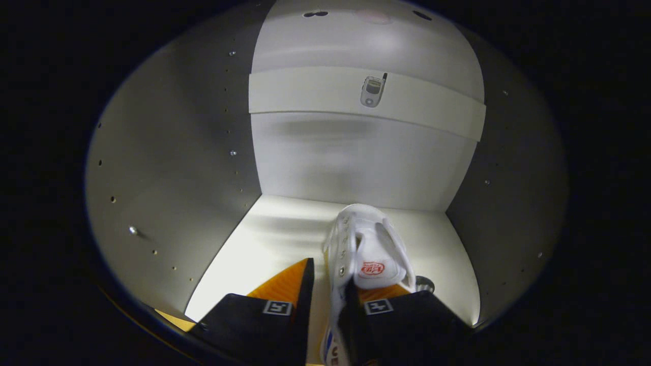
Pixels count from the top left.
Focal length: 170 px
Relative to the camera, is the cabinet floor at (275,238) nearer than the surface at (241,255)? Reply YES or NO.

NO

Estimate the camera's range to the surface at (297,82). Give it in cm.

16.0

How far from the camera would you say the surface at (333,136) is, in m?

0.199

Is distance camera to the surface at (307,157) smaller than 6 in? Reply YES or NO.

NO

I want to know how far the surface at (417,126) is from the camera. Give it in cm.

17.4

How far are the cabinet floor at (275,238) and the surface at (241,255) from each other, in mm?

49

